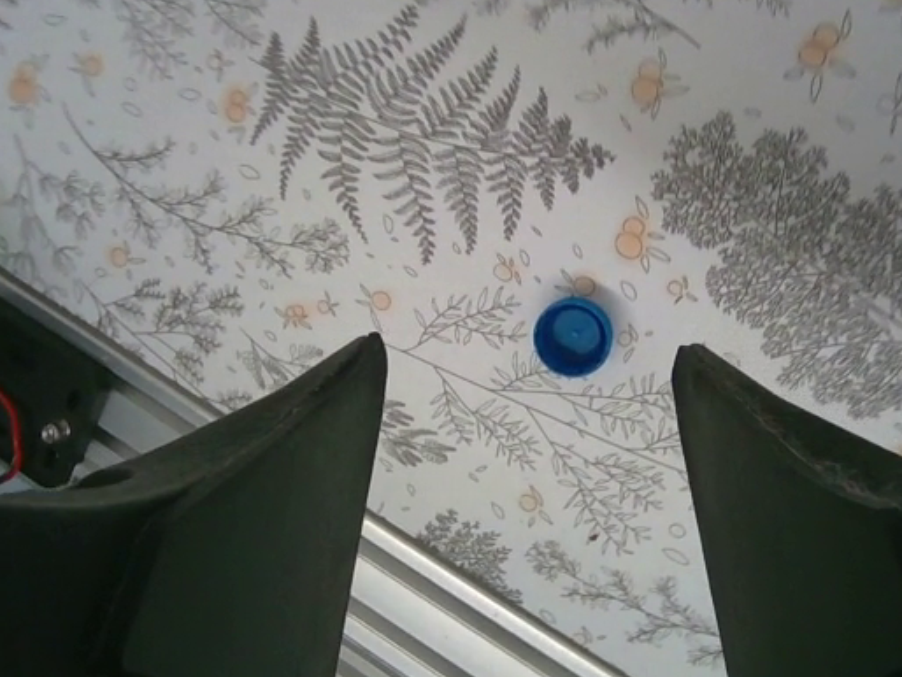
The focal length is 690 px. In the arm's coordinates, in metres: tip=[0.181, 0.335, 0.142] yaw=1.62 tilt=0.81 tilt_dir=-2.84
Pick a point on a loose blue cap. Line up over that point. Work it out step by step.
Loose blue cap: pixel (572, 337)
Where the gripper would land: (615, 284)
Gap right in the image ≈ -0.017 m
Gap up in the image ≈ -0.022 m
Image right, in the arm's axes = (cos(yaw), sin(yaw)) = (cos(1.62), sin(1.62)) = (-0.049, 0.999)
Image up, in the arm's axes = (-sin(yaw), cos(yaw)) = (-0.999, -0.049)
Move = gap right * image right + gap up * image up = -0.017 * (-0.049, 0.999) + (-0.022) * (-0.999, -0.049) = (0.023, -0.016) m
Goal = tip + move = (0.181, 0.335) + (0.023, -0.016) = (0.204, 0.319) m
Distance to move = sqrt(0.023^2 + (-0.016)^2) = 0.028 m
Lined up already (within 0.02 m)? 0.028 >= 0.02, so no
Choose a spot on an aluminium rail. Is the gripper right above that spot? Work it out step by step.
Aluminium rail: pixel (481, 602)
Where the gripper would land: (615, 284)
Gap right in the image ≈ -0.057 m
Gap up in the image ≈ -0.145 m
Image right, in the arm's axes = (cos(yaw), sin(yaw)) = (cos(1.62), sin(1.62)) = (-0.049, 0.999)
Image up, in the arm's axes = (-sin(yaw), cos(yaw)) = (-0.999, -0.049)
Move = gap right * image right + gap up * image up = -0.057 * (-0.049, 0.999) + (-0.145) * (-0.999, -0.049) = (0.148, -0.050) m
Goal = tip + move = (0.181, 0.335) + (0.148, -0.050) = (0.329, 0.285) m
Distance to move = sqrt(0.148^2 + (-0.050)^2) = 0.156 m
Lined up (within 0.02 m)? 0.156 >= 0.02, so no
